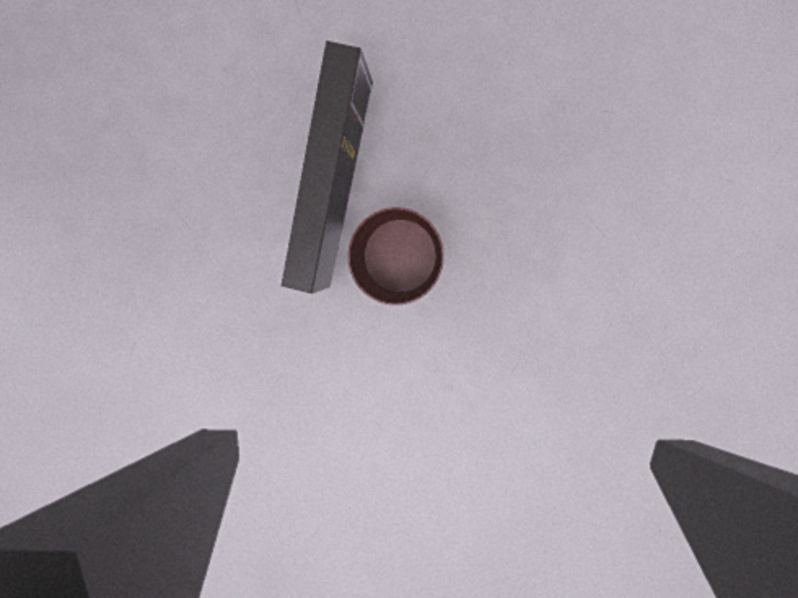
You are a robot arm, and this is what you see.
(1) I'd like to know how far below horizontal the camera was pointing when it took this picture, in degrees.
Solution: About 83°.
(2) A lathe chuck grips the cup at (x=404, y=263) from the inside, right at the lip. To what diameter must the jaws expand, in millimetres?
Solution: About 44 mm.
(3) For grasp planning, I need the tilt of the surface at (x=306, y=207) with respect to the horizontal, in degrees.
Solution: About 0°.
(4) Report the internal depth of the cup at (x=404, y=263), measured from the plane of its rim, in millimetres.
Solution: About 34 mm.
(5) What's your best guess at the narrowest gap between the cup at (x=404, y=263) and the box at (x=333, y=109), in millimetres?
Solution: About 11 mm.
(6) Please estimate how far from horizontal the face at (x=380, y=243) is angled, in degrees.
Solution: About 1°.
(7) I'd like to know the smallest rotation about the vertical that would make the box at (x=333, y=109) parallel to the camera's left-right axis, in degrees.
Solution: About 76°.
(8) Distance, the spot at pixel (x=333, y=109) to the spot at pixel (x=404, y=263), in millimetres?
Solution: About 84 mm.
